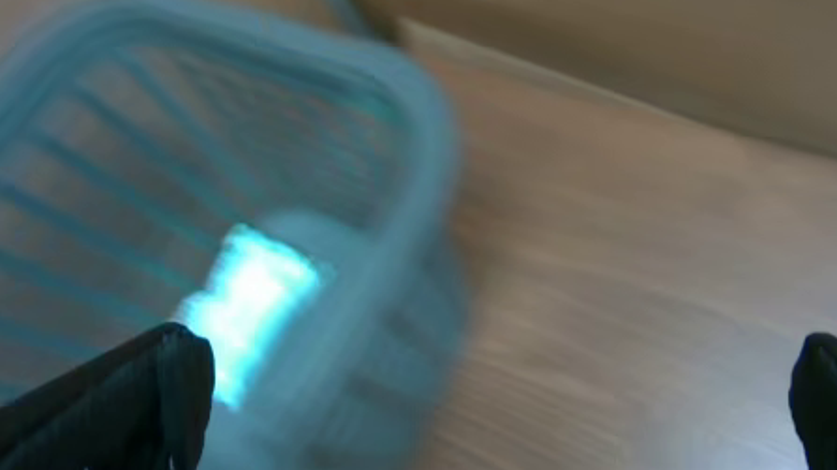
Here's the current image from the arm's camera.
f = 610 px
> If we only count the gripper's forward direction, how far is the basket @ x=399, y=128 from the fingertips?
Close to 25 cm.
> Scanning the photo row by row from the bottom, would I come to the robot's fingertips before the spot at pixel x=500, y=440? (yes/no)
No.
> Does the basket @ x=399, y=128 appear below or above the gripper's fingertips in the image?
The basket @ x=399, y=128 appears above the gripper's fingertips in the image.
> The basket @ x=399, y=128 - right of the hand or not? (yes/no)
No
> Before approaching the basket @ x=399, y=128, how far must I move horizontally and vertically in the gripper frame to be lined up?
It's 6 cm to the left and 8 cm down in the gripper's frame.
